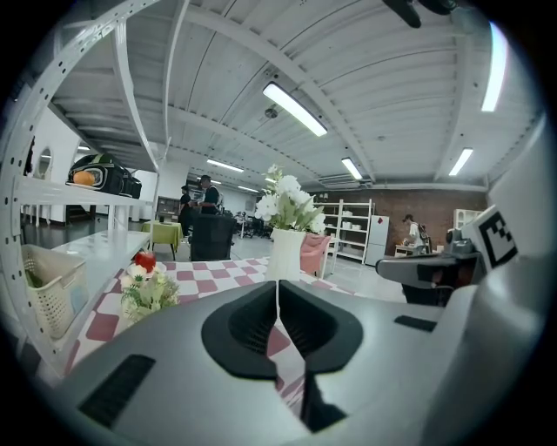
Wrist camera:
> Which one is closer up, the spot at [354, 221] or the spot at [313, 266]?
spot at [313, 266]
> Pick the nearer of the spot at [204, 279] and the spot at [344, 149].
spot at [204, 279]
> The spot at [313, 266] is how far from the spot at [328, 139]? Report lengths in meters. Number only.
2.63
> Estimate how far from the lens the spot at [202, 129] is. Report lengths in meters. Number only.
2.51
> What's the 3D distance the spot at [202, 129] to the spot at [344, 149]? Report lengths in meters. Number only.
3.44
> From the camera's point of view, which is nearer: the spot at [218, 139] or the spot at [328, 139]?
spot at [328, 139]
